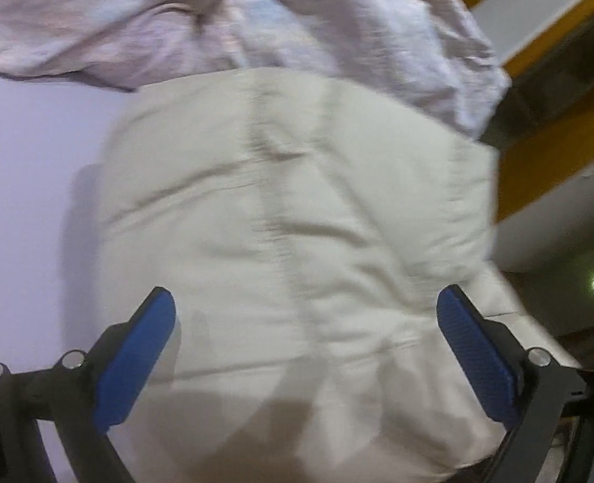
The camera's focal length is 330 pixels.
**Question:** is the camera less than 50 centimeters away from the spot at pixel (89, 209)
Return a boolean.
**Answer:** True

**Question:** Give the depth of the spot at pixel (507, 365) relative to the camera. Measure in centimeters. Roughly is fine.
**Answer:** ~7 centimeters

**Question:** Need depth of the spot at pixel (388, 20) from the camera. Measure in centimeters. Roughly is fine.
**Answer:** ~35 centimeters

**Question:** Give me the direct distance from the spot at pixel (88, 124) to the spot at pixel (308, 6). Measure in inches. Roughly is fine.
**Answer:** ~12 inches

